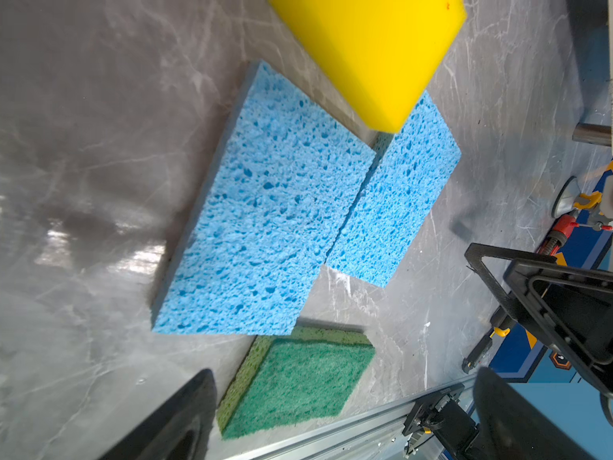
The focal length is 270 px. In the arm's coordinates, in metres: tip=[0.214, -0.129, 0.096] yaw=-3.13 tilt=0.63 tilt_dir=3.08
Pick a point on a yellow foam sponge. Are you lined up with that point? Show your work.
Yellow foam sponge: pixel (377, 45)
Where the gripper would land if it went straight down: (265, 278)
Error right in the image ≈ 0.062 m
Error up in the image ≈ 0.100 m
Image right, in the arm's axes = (cos(yaw), sin(yaw)) = (cos(-3.13), sin(-3.13)) = (-1.000, -0.012)
Image up, in the arm's axes = (-sin(yaw), cos(yaw)) = (0.012, -1.000)
Move = error right × image right + error up × image up = 0.062 × (-1.000, -0.012) + 0.100 × (0.012, -1.000) = (-0.061, -0.101) m
Goal = tip + move = (0.214, -0.129) + (-0.061, -0.101) = (0.153, -0.230) m
Length of the move = √((-0.061)² + (-0.101)²) = 0.118 m
Lined up (within 0.02 m)? 0.118 ≥ 0.02, so no
